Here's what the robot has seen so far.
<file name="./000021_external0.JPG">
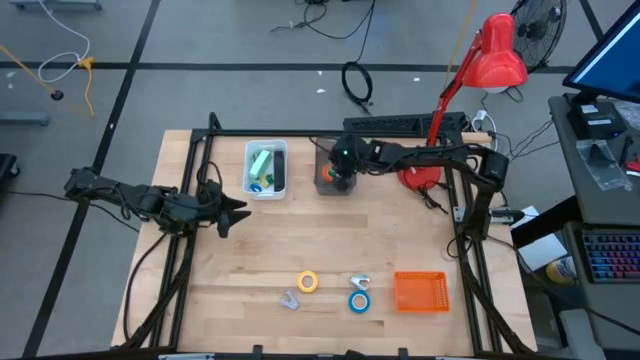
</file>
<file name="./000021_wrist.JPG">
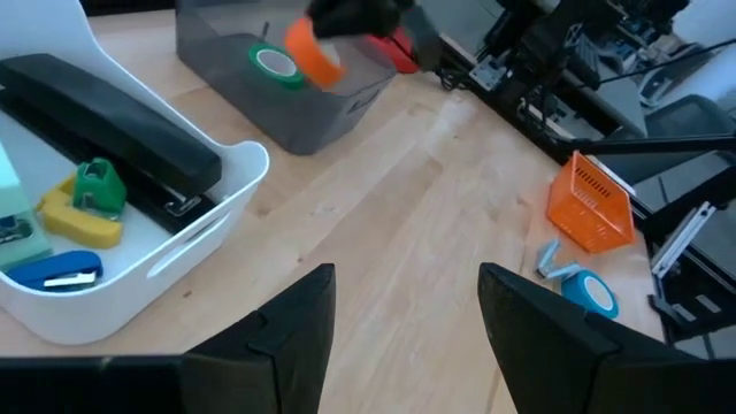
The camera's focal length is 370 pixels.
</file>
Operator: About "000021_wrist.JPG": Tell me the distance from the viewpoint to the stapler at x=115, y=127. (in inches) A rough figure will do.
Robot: 9
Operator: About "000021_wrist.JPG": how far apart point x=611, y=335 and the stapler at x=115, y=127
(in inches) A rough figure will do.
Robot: 10
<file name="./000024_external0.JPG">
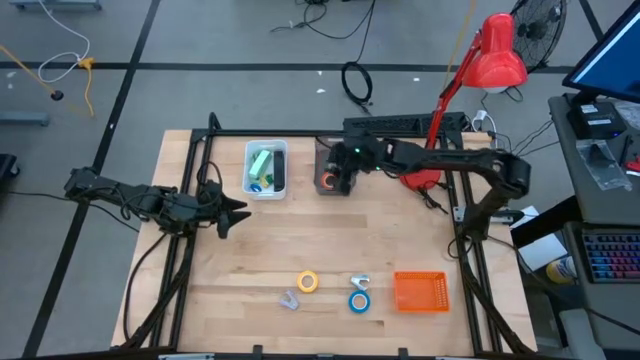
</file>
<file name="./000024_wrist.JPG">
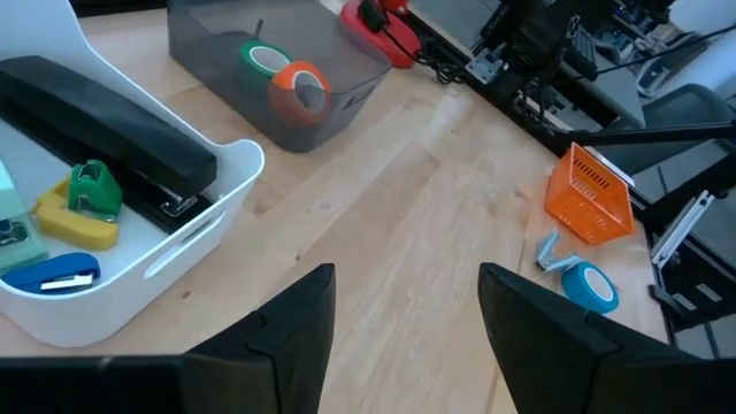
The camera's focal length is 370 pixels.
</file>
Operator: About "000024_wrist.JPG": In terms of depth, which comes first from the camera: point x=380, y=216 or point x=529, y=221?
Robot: point x=380, y=216
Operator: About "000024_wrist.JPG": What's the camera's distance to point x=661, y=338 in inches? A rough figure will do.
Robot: 19
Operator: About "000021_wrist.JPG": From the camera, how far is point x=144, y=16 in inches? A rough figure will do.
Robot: 15
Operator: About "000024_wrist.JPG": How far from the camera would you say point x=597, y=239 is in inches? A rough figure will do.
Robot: 20
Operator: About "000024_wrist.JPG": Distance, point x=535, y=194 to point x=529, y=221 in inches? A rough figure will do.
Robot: 3
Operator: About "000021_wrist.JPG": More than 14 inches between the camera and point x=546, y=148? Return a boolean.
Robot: True
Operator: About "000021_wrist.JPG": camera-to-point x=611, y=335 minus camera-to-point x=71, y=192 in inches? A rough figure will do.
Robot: -6
